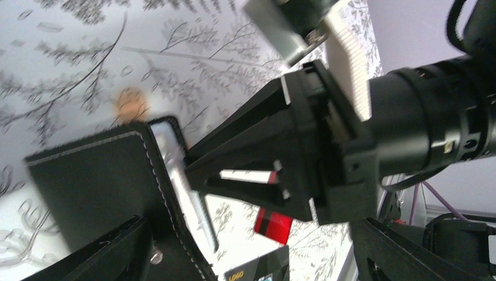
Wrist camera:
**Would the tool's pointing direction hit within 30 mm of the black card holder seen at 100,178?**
no

